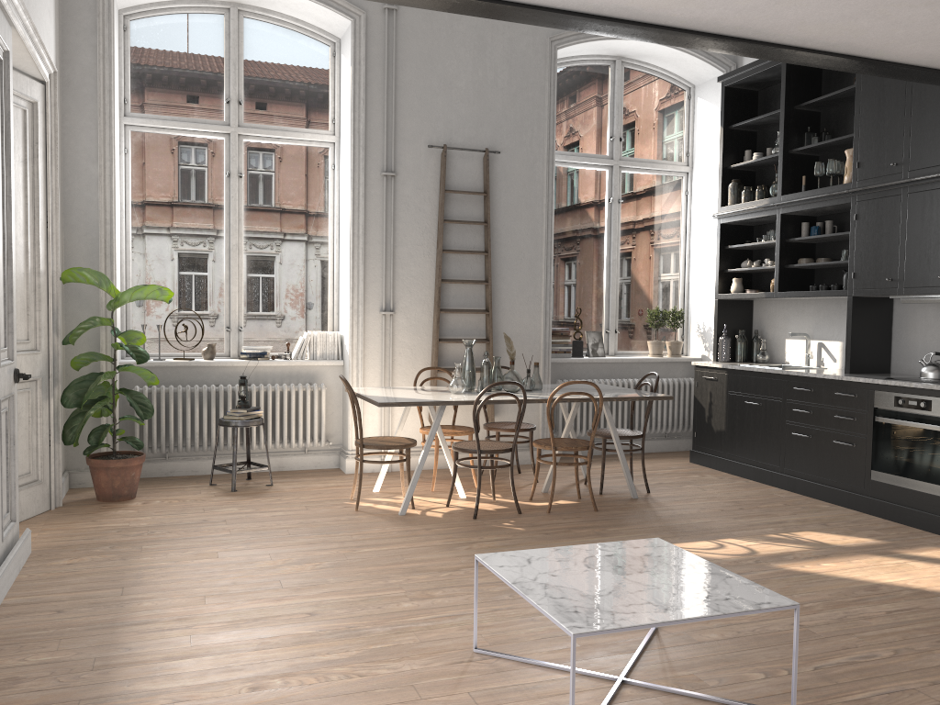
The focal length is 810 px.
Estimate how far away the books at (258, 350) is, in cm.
686.1
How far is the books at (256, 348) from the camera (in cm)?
688.5
